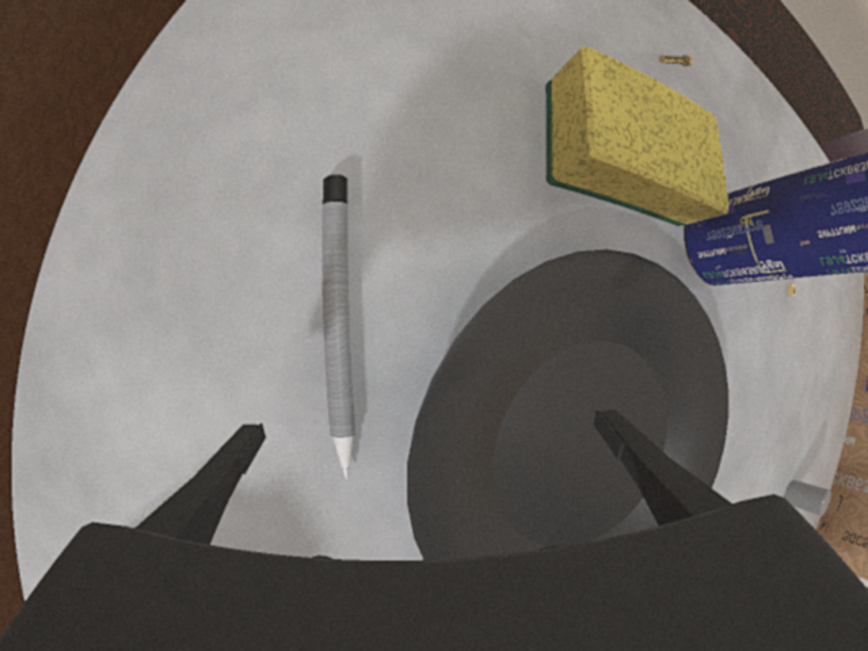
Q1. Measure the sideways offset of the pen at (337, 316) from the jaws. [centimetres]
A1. 3 centimetres to the left

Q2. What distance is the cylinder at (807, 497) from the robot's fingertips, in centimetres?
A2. about 37 centimetres

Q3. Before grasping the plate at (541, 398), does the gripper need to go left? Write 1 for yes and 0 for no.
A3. 0

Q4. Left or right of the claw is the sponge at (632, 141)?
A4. right

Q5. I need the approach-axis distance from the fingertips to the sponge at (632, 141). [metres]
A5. about 0.05 metres

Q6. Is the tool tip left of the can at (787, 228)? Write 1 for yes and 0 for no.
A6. 1

